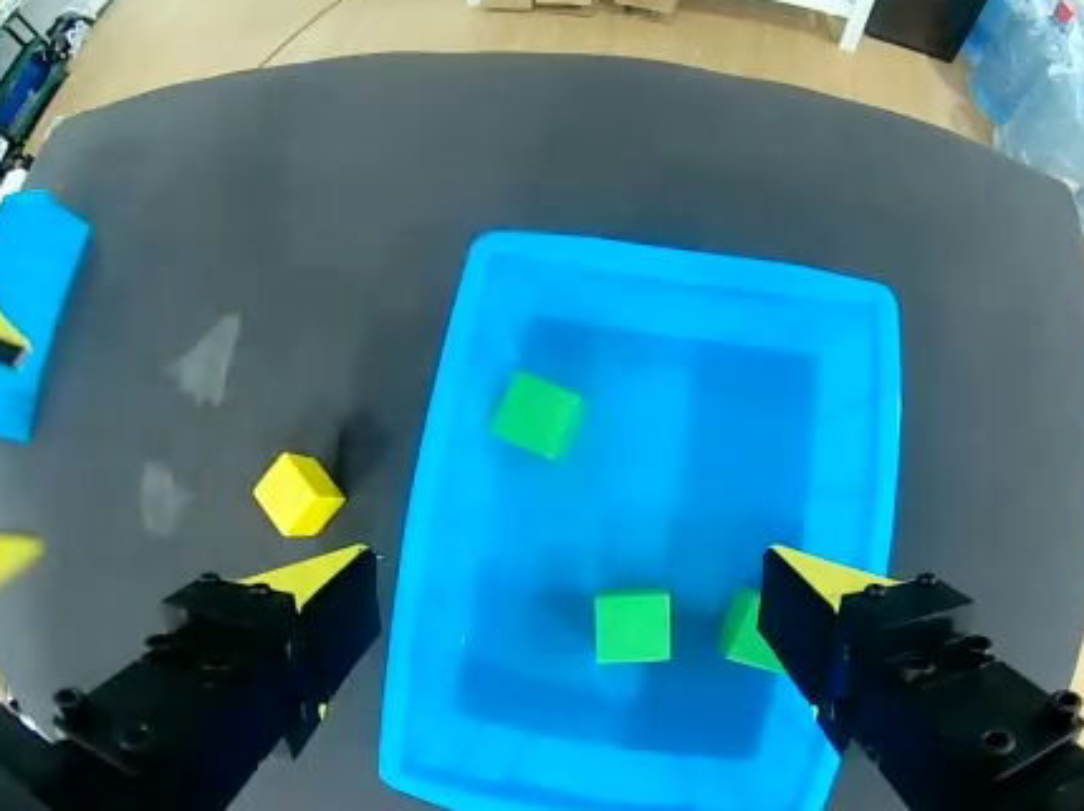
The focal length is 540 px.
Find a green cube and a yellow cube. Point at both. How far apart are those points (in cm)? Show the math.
Green cube: pixel (539, 413), depth ≈ 22.1 cm
Yellow cube: pixel (299, 493), depth ≈ 22.5 cm
Offset in the image plane ≈ 12.5 cm
Depth offset = 22.5 - 22.1 = 0.4 cm
Total distance = √(offset in the image plane² + depth offset²) = √(12.5² + 0.4²) = 12.5 cm
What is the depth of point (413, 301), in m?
0.278
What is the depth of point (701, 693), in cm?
21.2
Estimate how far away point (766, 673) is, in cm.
21.2
